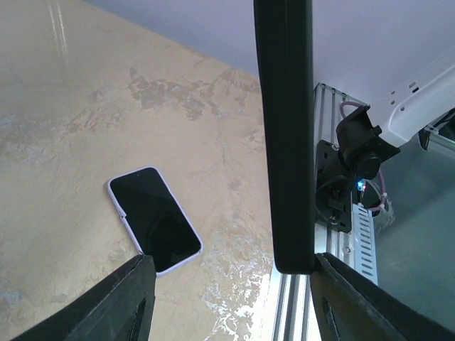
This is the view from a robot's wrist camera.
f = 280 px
**need width of the phone
Report lengths in centimeters. No need to be exact.**
approx. 8 cm

**depth from camera for the phone
Report lengths in centimeters. No need to be exact.**
approx. 36 cm

